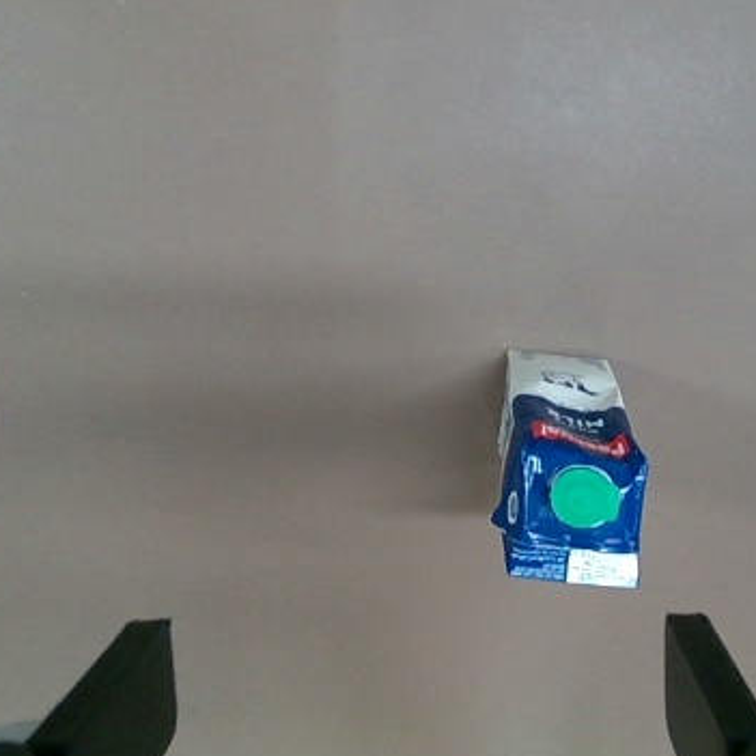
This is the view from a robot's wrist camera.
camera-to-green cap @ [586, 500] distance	0.429 m
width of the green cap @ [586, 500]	0.036 m
